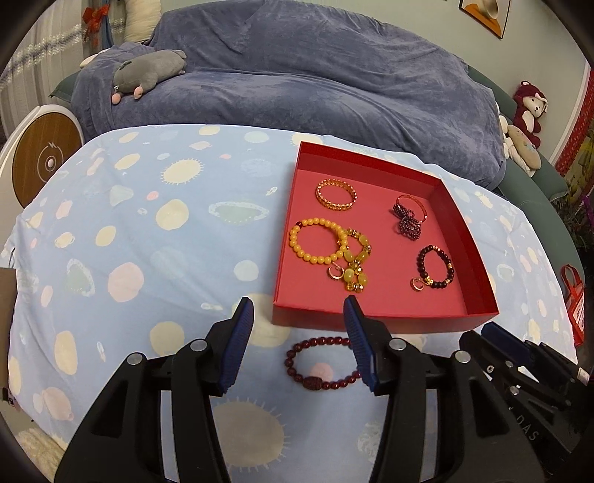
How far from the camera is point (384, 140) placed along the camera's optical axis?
788 mm

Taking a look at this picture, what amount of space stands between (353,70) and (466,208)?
96.6 cm

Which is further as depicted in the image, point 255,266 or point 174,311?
point 255,266

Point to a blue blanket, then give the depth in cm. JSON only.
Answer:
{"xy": [316, 74], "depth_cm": 91.9}

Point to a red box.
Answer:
(372,313)

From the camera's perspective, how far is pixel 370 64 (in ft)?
2.894

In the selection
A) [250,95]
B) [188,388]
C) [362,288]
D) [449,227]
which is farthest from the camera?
[250,95]

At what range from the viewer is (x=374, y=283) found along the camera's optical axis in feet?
0.755

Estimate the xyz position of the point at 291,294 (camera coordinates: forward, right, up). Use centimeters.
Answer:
(20.9, -0.6, -5.0)

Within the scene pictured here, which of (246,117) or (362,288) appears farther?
(246,117)

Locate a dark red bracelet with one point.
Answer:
[323,362]

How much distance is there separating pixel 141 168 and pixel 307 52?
41.61 inches

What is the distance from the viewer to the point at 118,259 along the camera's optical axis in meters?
0.196

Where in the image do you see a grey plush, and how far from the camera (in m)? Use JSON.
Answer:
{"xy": [149, 73], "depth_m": 0.624}

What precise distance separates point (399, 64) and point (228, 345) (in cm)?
142.4

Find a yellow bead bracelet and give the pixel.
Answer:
(317,242)

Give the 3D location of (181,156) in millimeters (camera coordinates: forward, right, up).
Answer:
(325, -192, 141)

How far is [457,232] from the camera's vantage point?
0.264m

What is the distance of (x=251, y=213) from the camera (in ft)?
0.873

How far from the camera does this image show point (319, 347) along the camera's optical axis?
183mm

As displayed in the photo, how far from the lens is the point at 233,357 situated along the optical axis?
81 millimetres

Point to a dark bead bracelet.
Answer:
(434,268)

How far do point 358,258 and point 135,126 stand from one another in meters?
0.993
